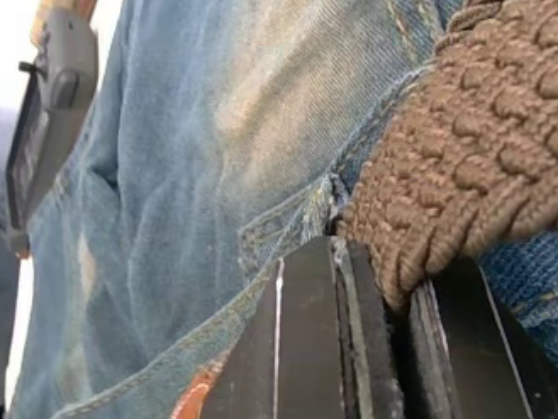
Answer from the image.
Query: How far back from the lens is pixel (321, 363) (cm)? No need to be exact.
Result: 6 cm
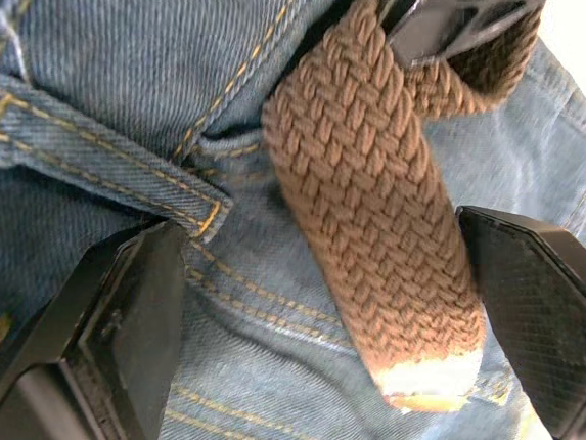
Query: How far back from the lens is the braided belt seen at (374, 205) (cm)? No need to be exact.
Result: 9 cm
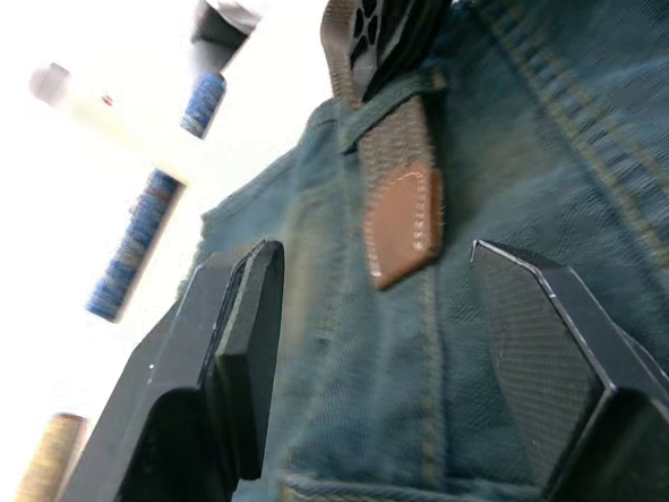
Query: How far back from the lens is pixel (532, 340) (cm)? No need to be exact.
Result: 7 cm
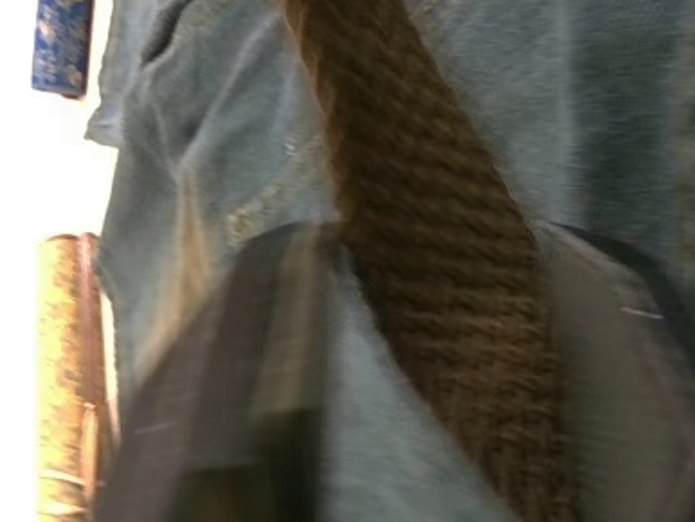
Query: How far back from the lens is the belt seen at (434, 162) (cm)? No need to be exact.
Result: 10 cm
